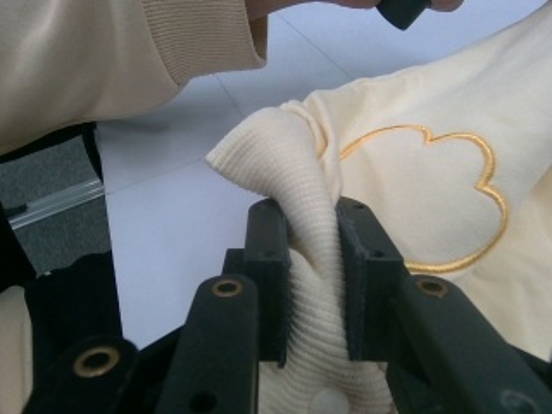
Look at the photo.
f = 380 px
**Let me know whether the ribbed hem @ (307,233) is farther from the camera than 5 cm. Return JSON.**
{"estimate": true}

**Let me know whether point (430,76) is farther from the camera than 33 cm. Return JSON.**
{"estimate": false}

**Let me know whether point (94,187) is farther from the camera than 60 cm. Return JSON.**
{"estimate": true}

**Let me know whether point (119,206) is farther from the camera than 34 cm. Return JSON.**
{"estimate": false}

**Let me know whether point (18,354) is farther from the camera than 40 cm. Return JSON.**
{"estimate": false}

